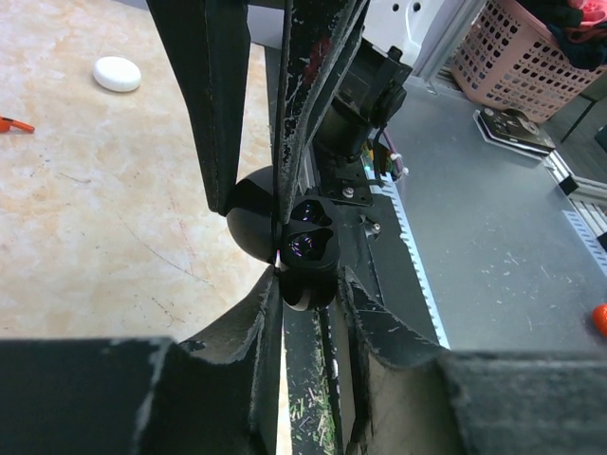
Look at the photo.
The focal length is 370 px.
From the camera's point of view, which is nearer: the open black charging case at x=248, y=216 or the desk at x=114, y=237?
The open black charging case.

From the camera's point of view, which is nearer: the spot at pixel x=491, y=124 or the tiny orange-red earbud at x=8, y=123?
The tiny orange-red earbud at x=8, y=123.

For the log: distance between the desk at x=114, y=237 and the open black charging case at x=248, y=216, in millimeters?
242 mm.

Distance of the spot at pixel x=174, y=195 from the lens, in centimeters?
36.1 cm.

